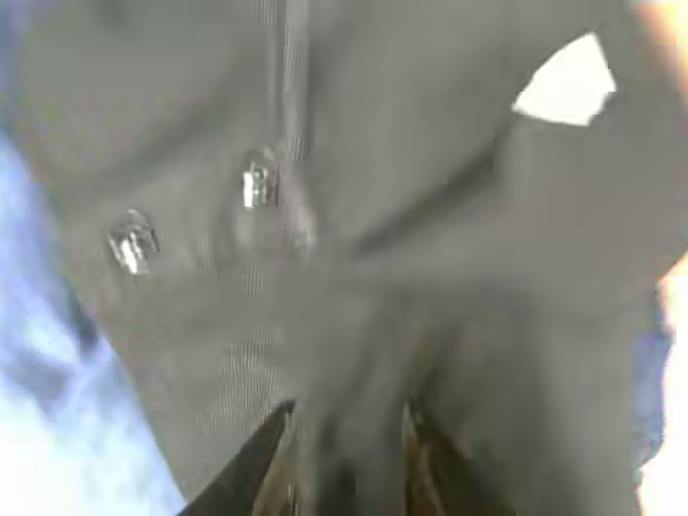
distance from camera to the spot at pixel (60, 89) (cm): 20.3
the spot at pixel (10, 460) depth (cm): 19.6
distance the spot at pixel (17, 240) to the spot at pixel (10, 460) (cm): 9.2
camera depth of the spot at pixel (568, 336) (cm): 22.9
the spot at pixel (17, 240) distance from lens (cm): 20.1
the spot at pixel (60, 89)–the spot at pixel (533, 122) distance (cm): 21.8
